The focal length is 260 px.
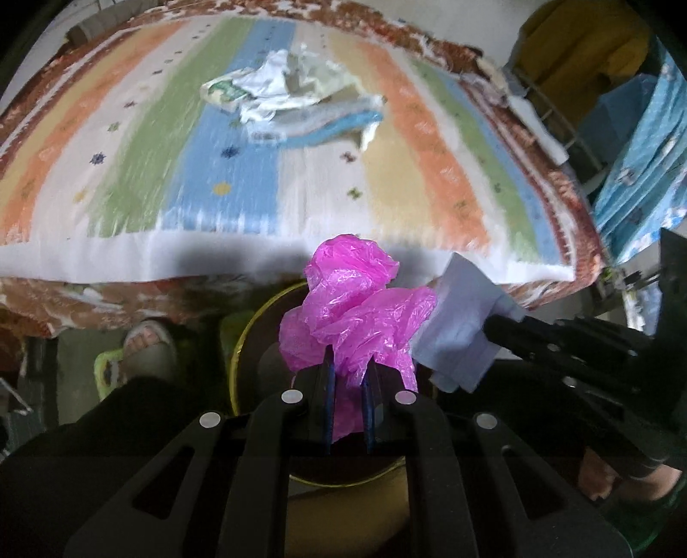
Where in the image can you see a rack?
(549,114)

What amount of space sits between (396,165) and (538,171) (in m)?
0.624

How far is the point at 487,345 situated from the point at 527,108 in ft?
4.309

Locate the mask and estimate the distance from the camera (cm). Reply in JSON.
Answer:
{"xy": [460, 326], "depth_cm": 16.4}

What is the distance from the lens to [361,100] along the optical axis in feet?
0.944

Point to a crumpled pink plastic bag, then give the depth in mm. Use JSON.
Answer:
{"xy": [352, 309], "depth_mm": 117}

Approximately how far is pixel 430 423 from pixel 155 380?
0.439 metres

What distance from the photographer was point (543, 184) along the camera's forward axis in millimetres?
573

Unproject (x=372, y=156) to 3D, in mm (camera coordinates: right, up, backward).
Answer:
(33, 171, -326)

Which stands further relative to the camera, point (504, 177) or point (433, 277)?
point (504, 177)

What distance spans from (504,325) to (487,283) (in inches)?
1.23

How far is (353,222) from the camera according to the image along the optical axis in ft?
0.918

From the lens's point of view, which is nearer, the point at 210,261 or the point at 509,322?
the point at 509,322

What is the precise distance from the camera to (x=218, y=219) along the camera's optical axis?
0.736ft

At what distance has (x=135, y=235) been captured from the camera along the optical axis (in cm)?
19.0

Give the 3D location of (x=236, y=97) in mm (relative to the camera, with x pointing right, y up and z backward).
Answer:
(-148, 249, -263)

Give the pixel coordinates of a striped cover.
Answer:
[129,172]

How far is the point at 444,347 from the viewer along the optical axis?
0.170 metres

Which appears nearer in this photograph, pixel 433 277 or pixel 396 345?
pixel 396 345

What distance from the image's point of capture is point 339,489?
0.826ft

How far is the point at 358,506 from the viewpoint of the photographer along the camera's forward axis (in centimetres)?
22.8
